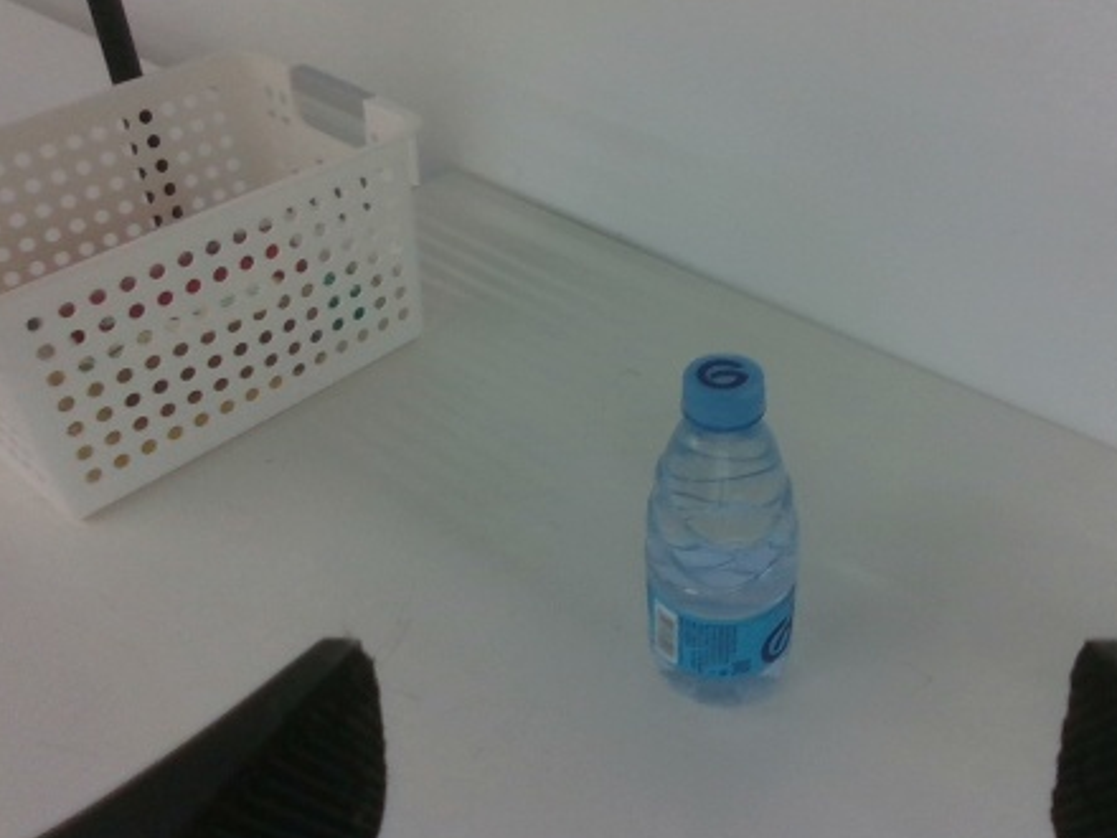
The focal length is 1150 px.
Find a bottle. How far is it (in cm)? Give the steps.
Position in the image: (729, 534)
Endpoints: (648, 518), (795, 518)
Size in pixels = 795 - 648 = 147 px
True size ~ 6.0 cm
Distance = focal length * true size / size in pixels = 1150 * 6.0 / 147 = 46.9 cm
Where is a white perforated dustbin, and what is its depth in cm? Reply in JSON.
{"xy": [148, 283], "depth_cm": 55.4}
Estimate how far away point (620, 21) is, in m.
0.725
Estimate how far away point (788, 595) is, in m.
0.488
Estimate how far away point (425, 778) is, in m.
0.485
